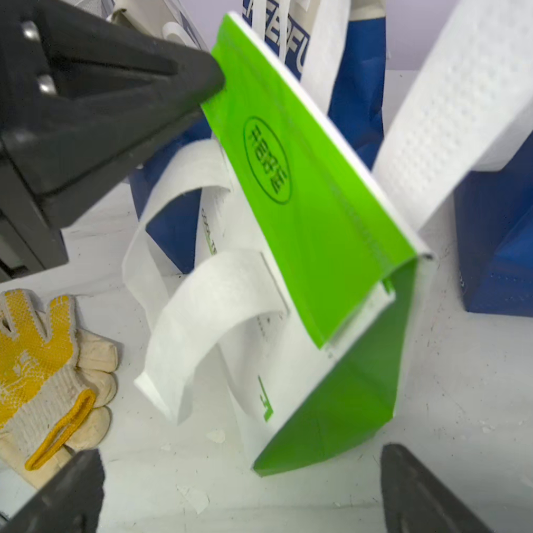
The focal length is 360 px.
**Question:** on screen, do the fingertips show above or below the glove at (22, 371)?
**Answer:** The fingertips appear below the glove at (22, 371) in the image.

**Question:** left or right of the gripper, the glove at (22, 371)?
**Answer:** Left, no doubt.

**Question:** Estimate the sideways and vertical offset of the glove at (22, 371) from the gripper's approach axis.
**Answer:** Go 9.0 inches to the left and 6.8 inches down.

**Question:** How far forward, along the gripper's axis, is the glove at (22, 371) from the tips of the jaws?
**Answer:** 8.7 inches from the fingertips.

